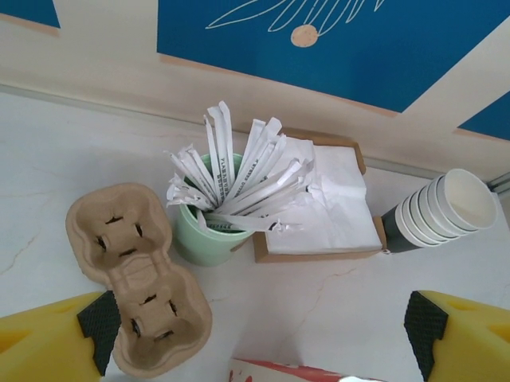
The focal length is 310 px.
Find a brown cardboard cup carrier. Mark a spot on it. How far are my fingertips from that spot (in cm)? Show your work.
Where the fingertips would meet: pixel (260, 307), depth: about 9.4 cm
Brown cardboard cup carrier: pixel (135, 278), depth: about 34.3 cm
Ahead = object depth - fingertip depth = 34.3 - 9.4 = 24.9 cm
Right of the fingertips: about -13.3 cm
Down from the fingertips: about 6.2 cm
Total distance = sqrt(ahead^2 + right^2 + down^2) = sqrt(24.9^2 + (-13.3)^2 + 6.2^2) = 28.9 cm
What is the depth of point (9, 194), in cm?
42.6
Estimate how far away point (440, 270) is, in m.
0.588
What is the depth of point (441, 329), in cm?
7.7
